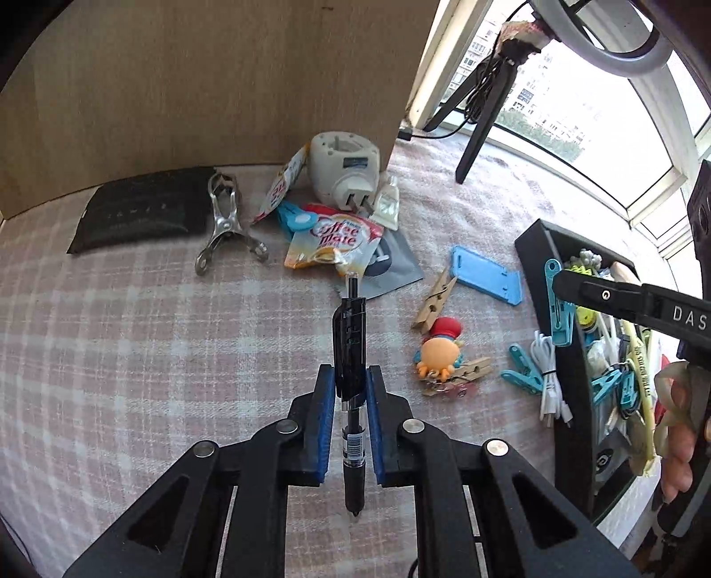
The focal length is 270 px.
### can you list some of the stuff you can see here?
there's a pen, a flat black pouch, clothespins, a plug adapter, snack-style packets, a small figurine and a black bin full of odds and ends.

### Looking at this photo, what's the depth of the white plug adapter located at (345, 171)? No need to be exact.
Around 0.18 meters.

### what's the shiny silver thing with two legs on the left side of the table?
it looks like a metal clamp or hand tool with two curved legs.

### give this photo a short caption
gripper over a cluttered checked tablecloth

